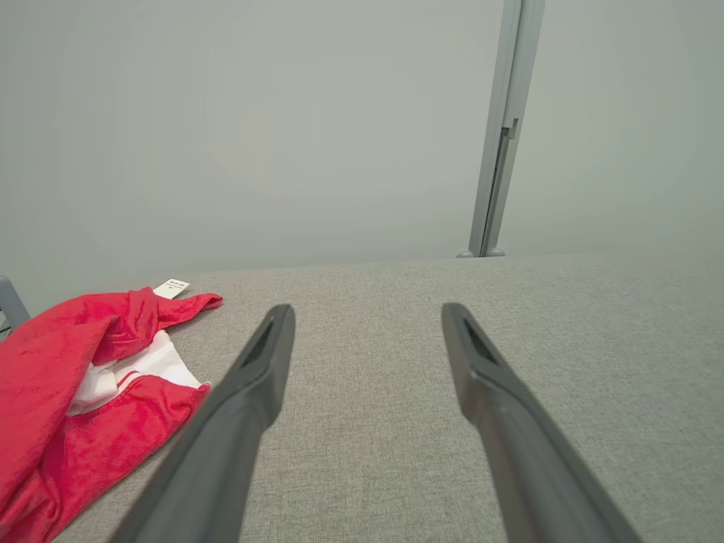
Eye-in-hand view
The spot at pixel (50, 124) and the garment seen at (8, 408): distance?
605 millimetres

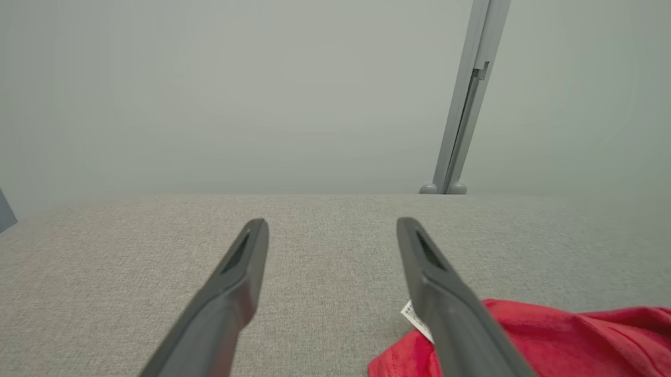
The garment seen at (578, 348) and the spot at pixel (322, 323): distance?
156 millimetres

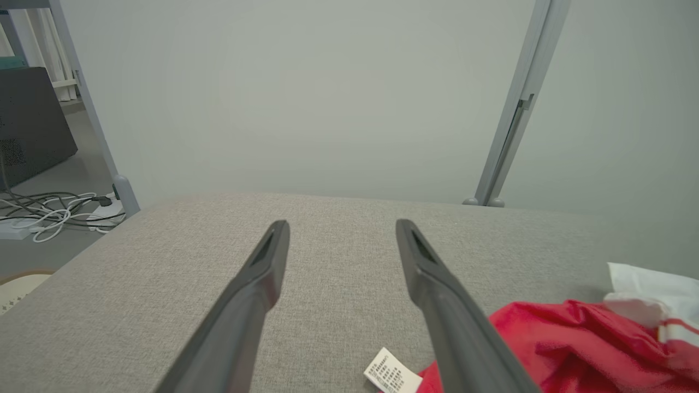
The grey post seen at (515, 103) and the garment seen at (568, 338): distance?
588 millimetres

